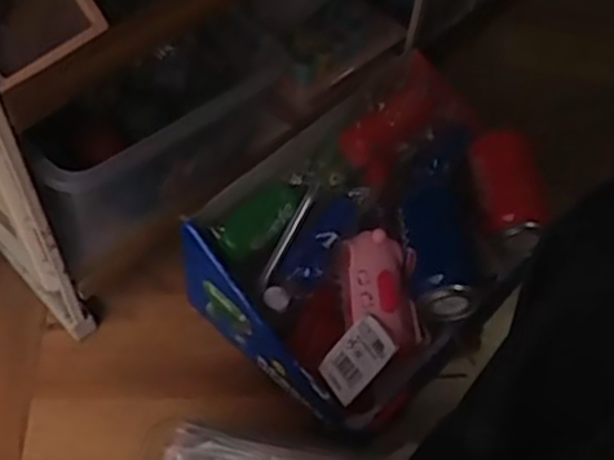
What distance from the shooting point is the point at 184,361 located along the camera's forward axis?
0.755 metres

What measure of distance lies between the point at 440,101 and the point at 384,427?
327mm

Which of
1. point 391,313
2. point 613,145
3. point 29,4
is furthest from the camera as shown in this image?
point 613,145

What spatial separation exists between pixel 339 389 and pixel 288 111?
297 mm

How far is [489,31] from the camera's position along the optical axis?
1.109 meters

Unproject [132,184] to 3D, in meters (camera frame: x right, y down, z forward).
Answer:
(-0.151, -0.040, 0.651)

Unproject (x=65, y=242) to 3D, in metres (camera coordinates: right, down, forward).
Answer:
(-0.207, 0.011, 0.645)

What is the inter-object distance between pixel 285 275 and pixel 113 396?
8.00 inches

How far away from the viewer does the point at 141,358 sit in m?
0.751

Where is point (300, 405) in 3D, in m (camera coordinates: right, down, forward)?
(-0.006, 0.163, 0.701)

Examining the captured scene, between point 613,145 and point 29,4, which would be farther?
point 613,145

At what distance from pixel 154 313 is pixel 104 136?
0.187 meters

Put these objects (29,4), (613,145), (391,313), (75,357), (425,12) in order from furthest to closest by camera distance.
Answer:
(613,145) → (425,12) → (75,357) → (391,313) → (29,4)

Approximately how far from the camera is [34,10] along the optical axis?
1.604 feet

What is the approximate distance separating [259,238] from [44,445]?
0.277m

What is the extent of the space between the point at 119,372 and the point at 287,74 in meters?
0.338

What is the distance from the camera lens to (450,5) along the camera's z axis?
36.36 inches

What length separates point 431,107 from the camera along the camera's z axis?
758 millimetres

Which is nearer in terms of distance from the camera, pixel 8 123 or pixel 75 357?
pixel 8 123

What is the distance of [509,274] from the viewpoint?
75.4 centimetres

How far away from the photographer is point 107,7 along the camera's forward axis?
511 millimetres

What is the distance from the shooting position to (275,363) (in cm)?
70.5

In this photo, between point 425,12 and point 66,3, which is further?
point 425,12
